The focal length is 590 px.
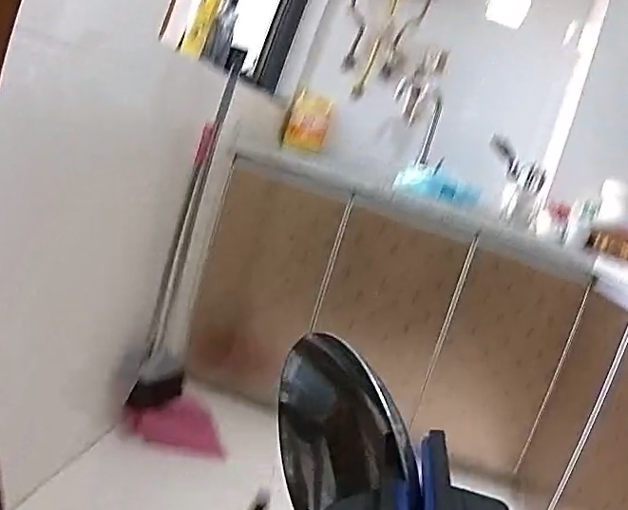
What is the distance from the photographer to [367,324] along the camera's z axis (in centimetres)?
188.3

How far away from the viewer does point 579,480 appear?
1282 mm

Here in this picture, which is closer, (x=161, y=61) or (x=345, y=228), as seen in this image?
(x=161, y=61)

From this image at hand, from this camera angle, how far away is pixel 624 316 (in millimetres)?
1366

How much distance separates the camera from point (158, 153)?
4.385 ft

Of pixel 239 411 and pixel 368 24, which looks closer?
pixel 239 411

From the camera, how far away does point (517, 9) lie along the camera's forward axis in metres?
2.144

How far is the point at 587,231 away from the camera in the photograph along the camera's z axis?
69.44 inches

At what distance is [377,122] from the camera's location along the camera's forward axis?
234.2cm

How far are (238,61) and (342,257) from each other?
2.310 ft

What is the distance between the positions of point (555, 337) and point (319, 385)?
1.800 m

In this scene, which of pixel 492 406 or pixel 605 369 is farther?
pixel 492 406

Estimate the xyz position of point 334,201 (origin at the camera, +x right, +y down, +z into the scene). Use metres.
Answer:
(0.065, -0.169, 1.863)

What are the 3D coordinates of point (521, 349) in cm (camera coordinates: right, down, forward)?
(66.4, 30.2, 178.5)

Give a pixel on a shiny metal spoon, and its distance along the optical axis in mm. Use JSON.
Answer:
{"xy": [331, 437], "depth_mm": 137}

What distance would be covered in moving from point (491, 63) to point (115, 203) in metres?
1.635

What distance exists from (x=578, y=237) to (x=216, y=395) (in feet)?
4.370

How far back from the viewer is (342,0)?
231.0cm
